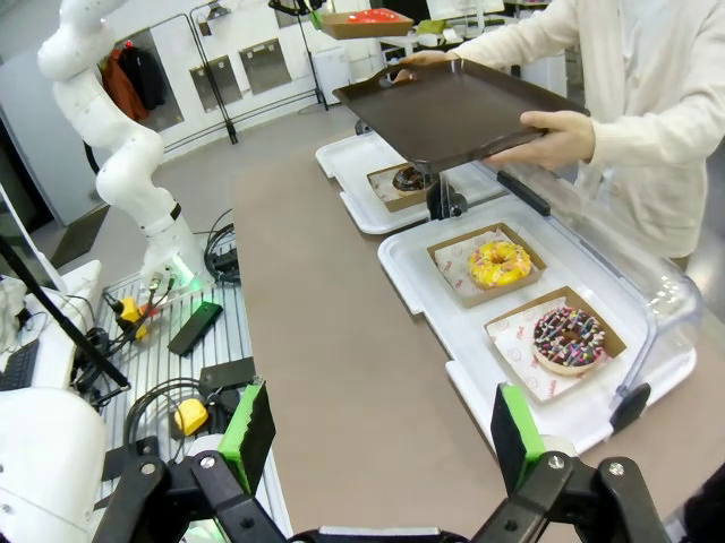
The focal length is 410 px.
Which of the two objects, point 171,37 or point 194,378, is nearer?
point 194,378

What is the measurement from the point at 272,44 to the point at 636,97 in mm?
3927

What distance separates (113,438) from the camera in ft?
2.263

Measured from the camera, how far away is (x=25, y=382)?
0.763 m

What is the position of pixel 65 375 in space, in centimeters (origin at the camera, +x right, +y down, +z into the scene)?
(-71.8, 22.7, 78.8)

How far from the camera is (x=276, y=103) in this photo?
3965 millimetres

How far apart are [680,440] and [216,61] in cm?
431.6

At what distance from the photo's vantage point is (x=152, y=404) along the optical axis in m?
0.742

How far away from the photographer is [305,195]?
0.931 metres

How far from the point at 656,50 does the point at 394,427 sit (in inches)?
25.39

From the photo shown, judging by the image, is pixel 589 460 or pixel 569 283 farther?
pixel 569 283

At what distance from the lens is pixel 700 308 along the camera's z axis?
31.9cm

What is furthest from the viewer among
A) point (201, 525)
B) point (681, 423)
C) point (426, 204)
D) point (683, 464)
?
point (426, 204)

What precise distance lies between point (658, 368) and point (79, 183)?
15.347 feet

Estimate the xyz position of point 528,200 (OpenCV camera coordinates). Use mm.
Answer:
(177, -86, 412)

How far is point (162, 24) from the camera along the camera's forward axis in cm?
304.1

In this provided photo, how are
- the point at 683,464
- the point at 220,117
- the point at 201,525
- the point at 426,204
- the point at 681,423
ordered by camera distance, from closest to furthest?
the point at 683,464 → the point at 681,423 → the point at 201,525 → the point at 426,204 → the point at 220,117

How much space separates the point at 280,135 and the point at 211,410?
132.54 inches

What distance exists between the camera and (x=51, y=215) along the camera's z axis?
3.705 m

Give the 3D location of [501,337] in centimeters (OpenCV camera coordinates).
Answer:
(17.6, 7.3, 50.1)

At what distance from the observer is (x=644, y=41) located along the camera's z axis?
433 millimetres

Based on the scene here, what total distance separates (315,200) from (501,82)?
1.565 feet

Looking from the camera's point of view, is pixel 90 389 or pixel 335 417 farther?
pixel 90 389
